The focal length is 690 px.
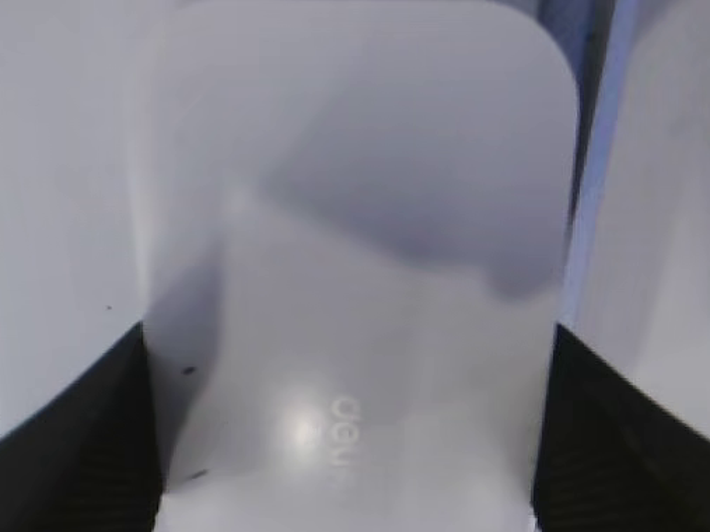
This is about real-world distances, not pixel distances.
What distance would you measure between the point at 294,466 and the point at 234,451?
0.033 ft

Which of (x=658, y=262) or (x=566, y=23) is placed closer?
(x=566, y=23)

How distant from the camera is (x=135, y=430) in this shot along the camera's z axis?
96 millimetres

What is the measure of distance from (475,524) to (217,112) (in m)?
0.08

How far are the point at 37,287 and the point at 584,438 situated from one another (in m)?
0.13

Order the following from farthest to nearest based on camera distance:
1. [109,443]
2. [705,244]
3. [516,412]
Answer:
[705,244] → [516,412] → [109,443]

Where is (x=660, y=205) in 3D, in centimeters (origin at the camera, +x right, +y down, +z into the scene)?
(6.7, -1.4, 15.2)

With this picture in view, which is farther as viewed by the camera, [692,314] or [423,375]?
[692,314]

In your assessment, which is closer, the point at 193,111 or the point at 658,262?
the point at 193,111

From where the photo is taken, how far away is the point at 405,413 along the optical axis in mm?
109

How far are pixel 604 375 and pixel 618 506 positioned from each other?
0.066ft

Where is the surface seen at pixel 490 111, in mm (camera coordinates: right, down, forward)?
(18, -20, 89)

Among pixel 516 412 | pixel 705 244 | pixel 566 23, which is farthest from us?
pixel 705 244

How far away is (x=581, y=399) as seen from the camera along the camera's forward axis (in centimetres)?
9.2

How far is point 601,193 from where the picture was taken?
15.0cm

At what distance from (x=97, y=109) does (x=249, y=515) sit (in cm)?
8.5

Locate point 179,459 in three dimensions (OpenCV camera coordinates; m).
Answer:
(-0.028, 0.031, 0.112)

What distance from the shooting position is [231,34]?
8.6 centimetres

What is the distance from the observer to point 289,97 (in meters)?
0.09

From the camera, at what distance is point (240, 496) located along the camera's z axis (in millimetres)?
116

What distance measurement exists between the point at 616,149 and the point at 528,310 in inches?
2.49

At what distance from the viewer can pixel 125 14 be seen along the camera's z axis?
13.3 centimetres

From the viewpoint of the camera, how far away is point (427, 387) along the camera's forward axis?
0.350 ft
